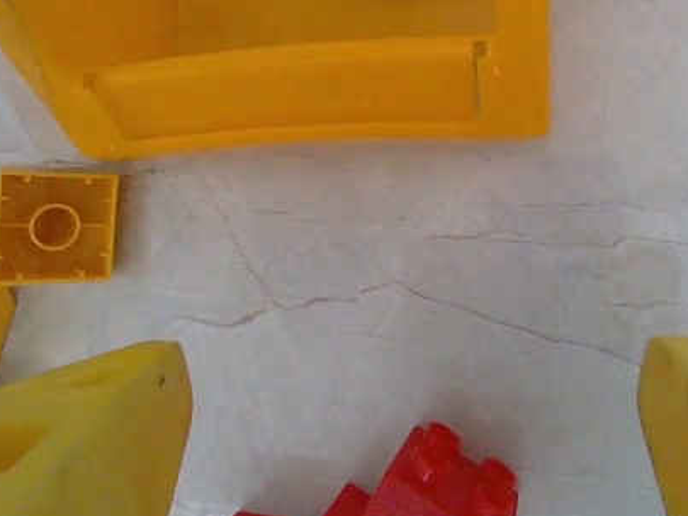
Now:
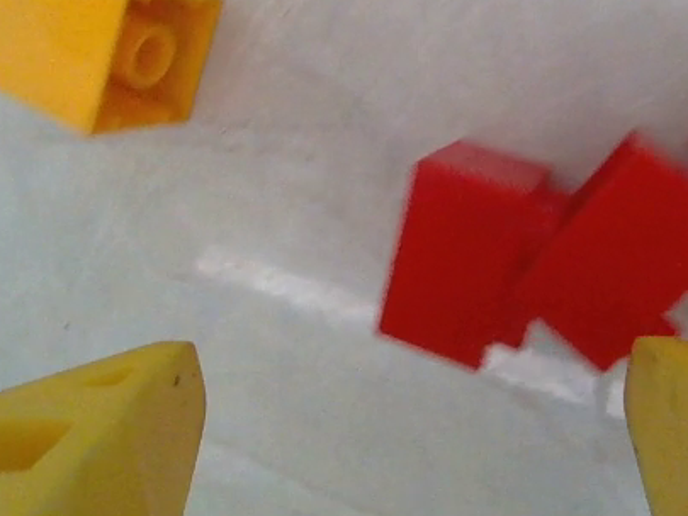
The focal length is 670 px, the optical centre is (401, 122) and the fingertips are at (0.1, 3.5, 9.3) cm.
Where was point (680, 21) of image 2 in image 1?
[358, 404]
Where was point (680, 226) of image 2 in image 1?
out of view
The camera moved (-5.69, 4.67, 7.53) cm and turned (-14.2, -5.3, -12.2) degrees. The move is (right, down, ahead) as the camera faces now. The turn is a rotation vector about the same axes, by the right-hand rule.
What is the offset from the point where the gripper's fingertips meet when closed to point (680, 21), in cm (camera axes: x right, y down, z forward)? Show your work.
In image 1: (358, 404)
Lens distortion: small
Corrected for the turn = (358, 404) rotated by (14.2, 5.3, 12.2) degrees = (383, 216)
Parallax in x = 383 - 680 = -297 px
Pixels from centre = 383 - 401 = -18 px
Depth = (focal length × move right - pixels from centre × move ahead) / parallax = (670 × (-5.69) - (-18) × 7.53) / (-297) = (-3812.3 - (-135.54)) / (-297) = -3676.76 / (-297) = 12.4 cm
Right of the camera = (x - centre x) × depth / focal length = (680 - 401) × 12.4 / 670 = 5.2 cm
Down from the camera = (y - centre y) × depth / focal length = (21 - 122) × 12.4 / 670 = -1.9 cm
From the fingertips = (right, down, depth) - fingertips = (5.2, -1.9, 12.4) - (0.1, 3.5, 9.3) = (5.1, -5.4, 3.1) cm
If I closed now, would that point be between the fingertips? no
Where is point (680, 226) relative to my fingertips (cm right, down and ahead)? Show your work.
In image 1: out of view, so can't triangulate
Depth by eye ≈ 9.6 cm
Right of the camera = (x - centre x) × depth / focal length = (680 - 401) × 9.6 / 670 = 4.0 cm
Down from the camera = (y - centre y) × depth / focal length = (226 - 122) × 9.6 / 670 = 1.5 cm
From the fingertips = (right, down, depth) - fingertips = (4.0, 1.5, 9.6) - (0.1, 3.5, 9.3) = (3.9, -2.0, 0.3) cm
If I closed now, would that point be between the fingertips? maybe
